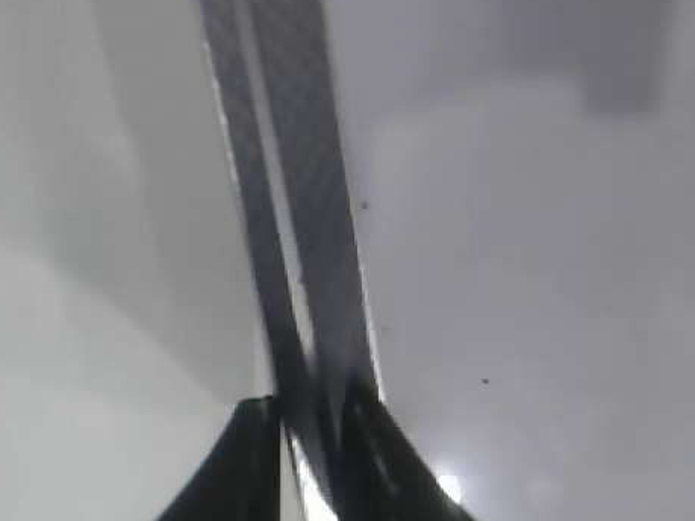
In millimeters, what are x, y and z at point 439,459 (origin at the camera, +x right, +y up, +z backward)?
(17, -37, -141)

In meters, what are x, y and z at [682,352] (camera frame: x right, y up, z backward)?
(0.059, -0.016, -0.138)

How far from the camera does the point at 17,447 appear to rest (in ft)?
0.435

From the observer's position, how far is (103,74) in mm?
115

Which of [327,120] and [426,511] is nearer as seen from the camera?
[426,511]

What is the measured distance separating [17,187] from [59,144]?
0.033 feet

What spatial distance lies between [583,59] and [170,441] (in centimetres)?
9.6

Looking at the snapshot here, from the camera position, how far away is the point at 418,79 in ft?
0.388

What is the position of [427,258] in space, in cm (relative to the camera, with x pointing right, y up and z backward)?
(1.4, 0.0, -12.8)

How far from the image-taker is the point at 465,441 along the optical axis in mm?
140

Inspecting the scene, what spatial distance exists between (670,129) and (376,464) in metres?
0.072

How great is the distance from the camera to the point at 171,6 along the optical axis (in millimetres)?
112

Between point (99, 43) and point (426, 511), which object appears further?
point (99, 43)

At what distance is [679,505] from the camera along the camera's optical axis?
0.489ft

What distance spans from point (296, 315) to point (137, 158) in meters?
0.036

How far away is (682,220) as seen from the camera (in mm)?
128

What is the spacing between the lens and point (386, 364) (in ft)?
0.440

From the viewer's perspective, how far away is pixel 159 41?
0.374 ft

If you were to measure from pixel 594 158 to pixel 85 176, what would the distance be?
82 mm

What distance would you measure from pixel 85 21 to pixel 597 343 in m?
0.102

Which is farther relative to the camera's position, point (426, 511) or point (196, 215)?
point (196, 215)
